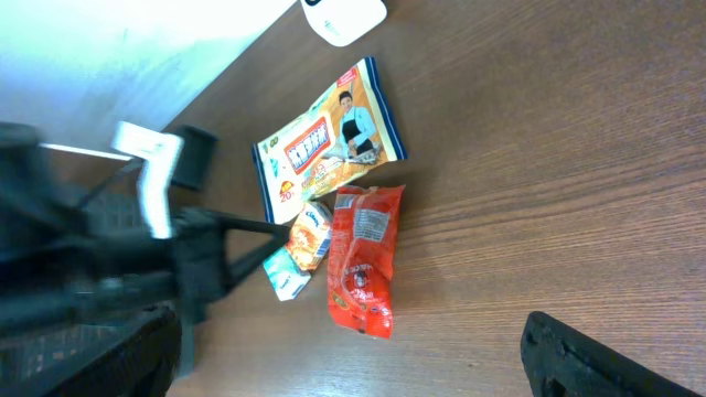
Question: Along the camera's axes (x right, y up, z forward), how many cm is the orange pack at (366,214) from the gripper's fingertips in x, in y, and in z? Make each value positive if it lies on that axis's positive side of the fingertips.
Answer: (1.8, 1.8, 27.6)

Question: Along the camera axes (x right, y up, z forward), how far is the packet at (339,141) from the camera in each direction? Give signed values in cm.
Answer: (-1.2, 6.6, 42.1)

